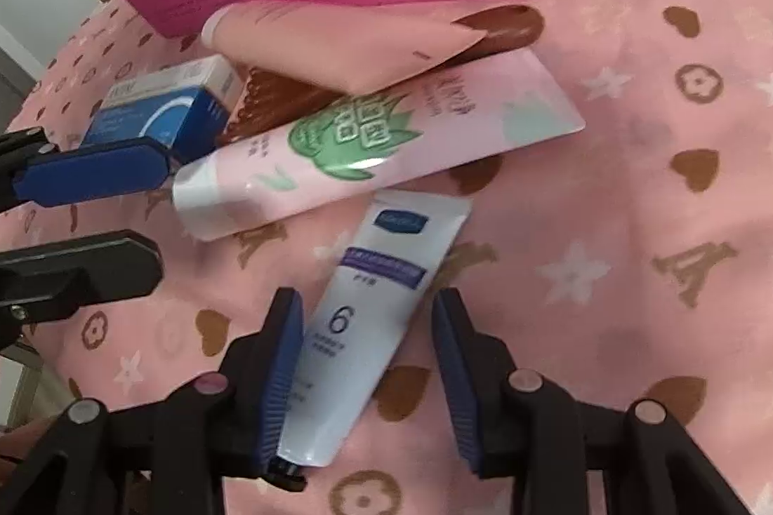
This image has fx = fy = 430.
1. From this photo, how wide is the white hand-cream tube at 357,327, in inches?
1.1
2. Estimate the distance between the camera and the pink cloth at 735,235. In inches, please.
3.7
